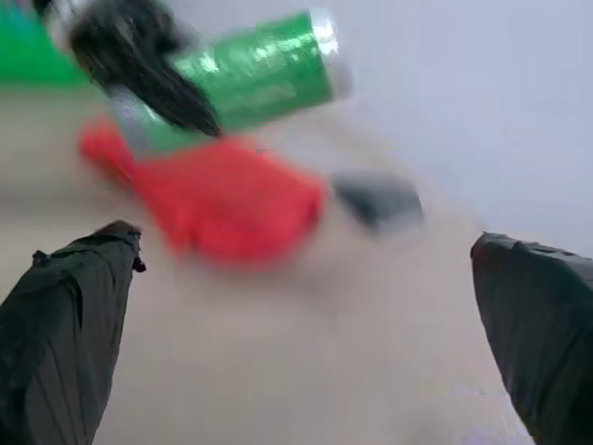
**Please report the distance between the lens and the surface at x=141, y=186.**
Around 434 mm

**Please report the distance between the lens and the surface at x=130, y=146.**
Around 299 mm

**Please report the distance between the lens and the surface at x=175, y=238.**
Around 403 mm

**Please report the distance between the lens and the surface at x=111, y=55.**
Around 272 mm

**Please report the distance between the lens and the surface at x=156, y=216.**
Around 420 mm

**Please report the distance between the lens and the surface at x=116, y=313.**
Around 88 mm

